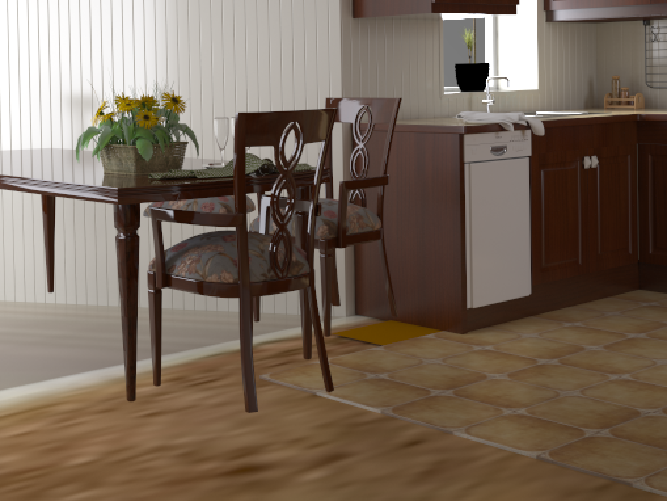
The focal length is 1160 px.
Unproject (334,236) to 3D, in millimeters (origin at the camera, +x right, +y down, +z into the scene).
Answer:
(3, -45, 3717)

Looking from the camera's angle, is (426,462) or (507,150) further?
(507,150)

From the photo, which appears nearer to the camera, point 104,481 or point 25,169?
point 104,481

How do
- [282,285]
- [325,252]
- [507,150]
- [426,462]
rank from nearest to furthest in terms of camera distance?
[282,285], [426,462], [325,252], [507,150]

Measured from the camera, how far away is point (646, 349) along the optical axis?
439cm

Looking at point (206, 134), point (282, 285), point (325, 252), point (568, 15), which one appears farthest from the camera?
point (568, 15)

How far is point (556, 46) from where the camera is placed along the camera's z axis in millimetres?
5887

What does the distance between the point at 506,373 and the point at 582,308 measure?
115 cm

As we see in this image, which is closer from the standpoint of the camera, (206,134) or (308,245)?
(308,245)

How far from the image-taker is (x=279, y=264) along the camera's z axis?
300cm

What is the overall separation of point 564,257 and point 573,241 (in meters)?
0.09

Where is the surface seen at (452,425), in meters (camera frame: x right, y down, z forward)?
(0.34, 0.50, 3.49)

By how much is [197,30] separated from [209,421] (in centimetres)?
205

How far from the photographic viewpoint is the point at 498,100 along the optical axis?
221 inches

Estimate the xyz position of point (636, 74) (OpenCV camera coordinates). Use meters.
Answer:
(1.54, -0.90, 6.00)

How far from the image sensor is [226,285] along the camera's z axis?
294 cm

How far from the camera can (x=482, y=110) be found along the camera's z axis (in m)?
5.53

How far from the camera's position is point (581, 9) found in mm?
5658

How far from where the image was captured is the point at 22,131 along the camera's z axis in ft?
17.2

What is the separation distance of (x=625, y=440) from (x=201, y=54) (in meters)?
2.52

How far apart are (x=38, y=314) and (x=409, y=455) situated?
2385 millimetres

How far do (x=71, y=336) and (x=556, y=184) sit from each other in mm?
2108

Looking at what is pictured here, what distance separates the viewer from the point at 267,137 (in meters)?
2.86
